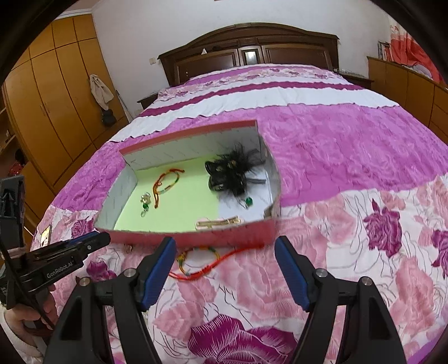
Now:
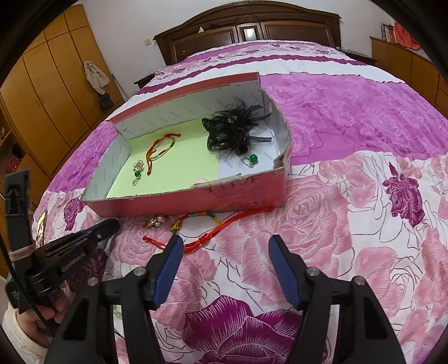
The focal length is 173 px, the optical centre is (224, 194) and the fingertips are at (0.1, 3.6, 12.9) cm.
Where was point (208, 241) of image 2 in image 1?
[209, 271]
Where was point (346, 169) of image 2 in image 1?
[328, 211]
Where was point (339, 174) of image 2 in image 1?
[322, 215]
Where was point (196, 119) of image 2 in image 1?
[199, 157]
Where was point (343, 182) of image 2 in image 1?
[324, 223]
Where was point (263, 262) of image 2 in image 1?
[253, 289]
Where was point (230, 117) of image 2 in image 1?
[229, 161]
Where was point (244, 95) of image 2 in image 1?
[243, 139]
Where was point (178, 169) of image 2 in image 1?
[182, 205]
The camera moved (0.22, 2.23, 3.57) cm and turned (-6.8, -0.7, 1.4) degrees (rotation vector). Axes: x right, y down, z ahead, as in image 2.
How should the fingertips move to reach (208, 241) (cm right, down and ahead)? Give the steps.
In image 1: (209, 271)
Lens distortion: small
Without the rotation = (209, 271) rotated by (6.8, 0.7, -1.4) degrees = (213, 248)
Disparity in y = 248 − 241 = 7 px, too small to triangulate
Depth by eye ≈ 15.5 cm
Right of the camera ≈ -1.5 cm
Down from the camera ≈ 4.4 cm
Offset = (right, down, depth) − fingertips = (-1.5, 4.4, 15.5) − (0.1, 3.6, 12.9) = (-1.6, 0.8, 2.6) cm
Between the fingers? no
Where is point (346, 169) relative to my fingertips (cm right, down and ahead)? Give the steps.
In image 1: (328, 211)
Lens distortion: too large to triangulate
Depth by eye ≈ 14.7 cm
Right of the camera ≈ 12.9 cm
Down from the camera ≈ -2.6 cm
Offset = (right, down, depth) − fingertips = (12.9, -2.6, 14.7) − (0.1, 3.6, 12.9) = (12.8, -6.2, 1.8) cm
Between the fingers? no
